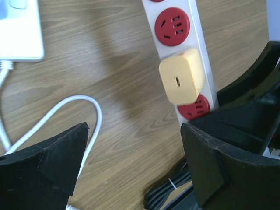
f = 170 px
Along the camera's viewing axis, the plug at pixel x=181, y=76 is 14 centimetres out.
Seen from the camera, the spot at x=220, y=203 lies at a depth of 8 centimetres.
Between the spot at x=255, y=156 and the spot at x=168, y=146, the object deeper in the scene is the spot at x=168, y=146.
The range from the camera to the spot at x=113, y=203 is 31 centimetres.
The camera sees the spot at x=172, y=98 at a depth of 15 centimetres.
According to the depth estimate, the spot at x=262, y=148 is 16 centimetres from the camera.
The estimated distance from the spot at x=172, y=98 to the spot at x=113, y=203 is 25 centimetres.
